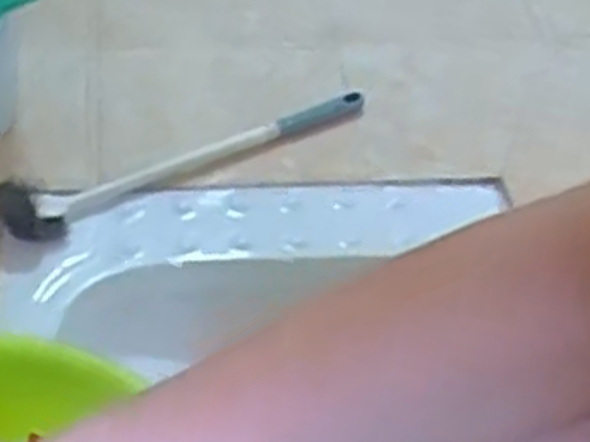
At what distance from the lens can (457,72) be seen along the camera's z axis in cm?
147.4

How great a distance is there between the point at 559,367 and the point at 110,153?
3.229 ft

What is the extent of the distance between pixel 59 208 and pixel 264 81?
0.38 meters

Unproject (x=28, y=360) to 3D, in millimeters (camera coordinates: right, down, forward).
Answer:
(-154, 81, 632)

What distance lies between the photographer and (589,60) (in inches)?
59.31

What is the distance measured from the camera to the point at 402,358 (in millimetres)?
385

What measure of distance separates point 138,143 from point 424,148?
341mm

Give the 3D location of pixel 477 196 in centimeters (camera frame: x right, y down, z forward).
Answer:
(20.1, -2.8, 121.9)

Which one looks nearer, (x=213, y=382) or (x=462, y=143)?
(x=213, y=382)

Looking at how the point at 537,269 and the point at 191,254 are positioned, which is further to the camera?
the point at 191,254

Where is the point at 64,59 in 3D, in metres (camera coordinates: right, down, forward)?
(-0.266, -0.187, 1.252)

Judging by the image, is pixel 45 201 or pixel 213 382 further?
pixel 45 201

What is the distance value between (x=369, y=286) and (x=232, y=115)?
3.301 feet

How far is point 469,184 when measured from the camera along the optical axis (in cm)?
122.2

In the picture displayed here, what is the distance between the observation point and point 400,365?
0.39 meters

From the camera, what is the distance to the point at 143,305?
1089 millimetres

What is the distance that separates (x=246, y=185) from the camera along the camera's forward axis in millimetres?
1193

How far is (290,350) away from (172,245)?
2.482 feet

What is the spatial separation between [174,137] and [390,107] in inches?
10.42

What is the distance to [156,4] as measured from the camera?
150.5 centimetres

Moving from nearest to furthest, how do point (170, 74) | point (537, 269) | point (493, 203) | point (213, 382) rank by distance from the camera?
1. point (537, 269)
2. point (213, 382)
3. point (493, 203)
4. point (170, 74)

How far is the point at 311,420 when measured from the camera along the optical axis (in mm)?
398

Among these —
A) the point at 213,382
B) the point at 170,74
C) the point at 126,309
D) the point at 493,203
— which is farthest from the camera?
the point at 170,74
